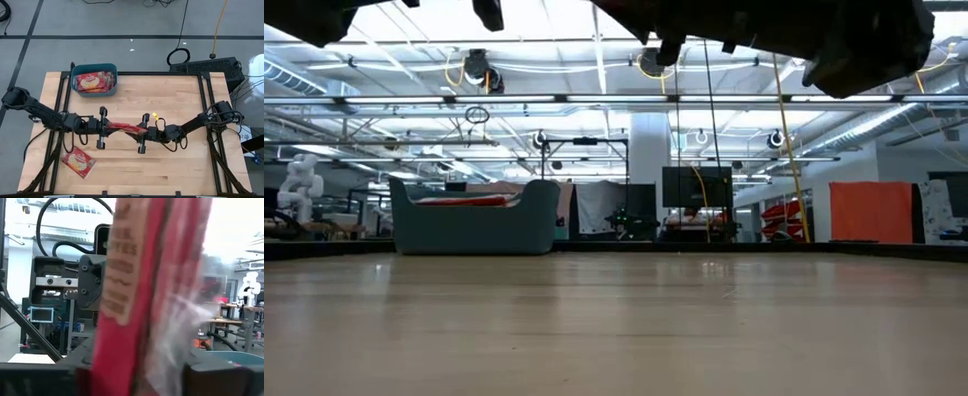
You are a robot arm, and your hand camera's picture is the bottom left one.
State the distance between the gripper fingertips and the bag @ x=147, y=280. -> About 61mm.
